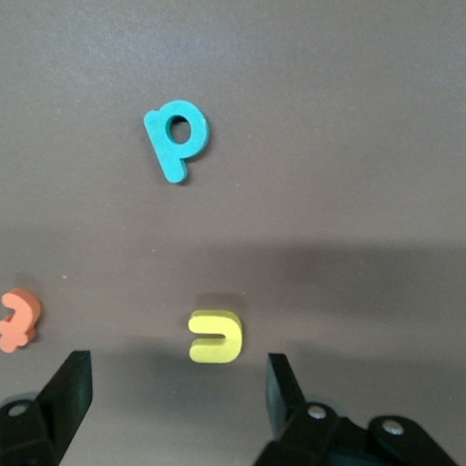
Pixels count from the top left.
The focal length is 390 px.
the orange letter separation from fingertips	3 inches.
